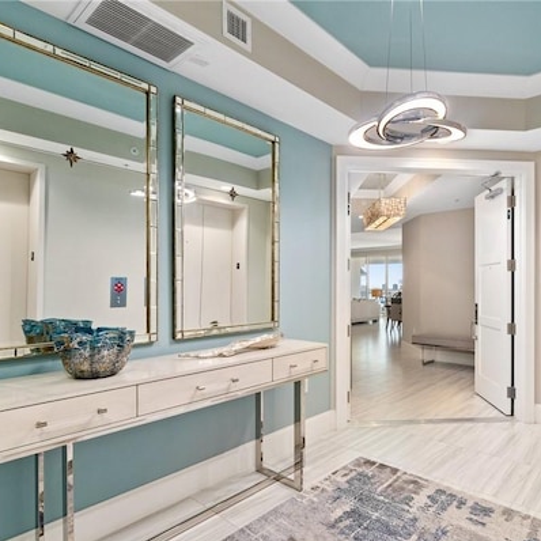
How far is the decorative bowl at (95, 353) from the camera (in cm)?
171.9
